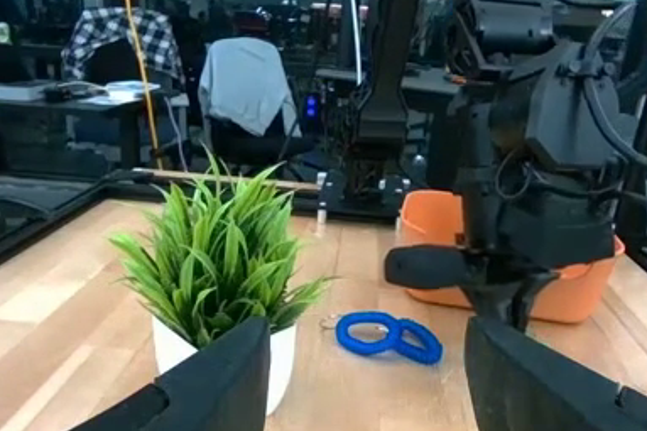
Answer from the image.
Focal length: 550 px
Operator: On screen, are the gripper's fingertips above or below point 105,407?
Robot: In the image, the gripper's fingertips are above point 105,407.
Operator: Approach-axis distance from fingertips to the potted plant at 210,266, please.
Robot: The approach depth from the fingertips to the potted plant at 210,266 is about 17.5 cm.
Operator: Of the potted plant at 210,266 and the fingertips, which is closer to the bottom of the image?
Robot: The fingertips are closer to the bottom edge than the potted plant at 210,266.
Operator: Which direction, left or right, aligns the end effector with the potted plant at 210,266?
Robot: Measured against the claw, the potted plant at 210,266 lies left.
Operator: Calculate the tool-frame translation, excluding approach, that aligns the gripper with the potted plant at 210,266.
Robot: To line the gripper up with the potted plant at 210,266 in its own frame, it should move 7.0 cm to the left and 5.3 cm down.
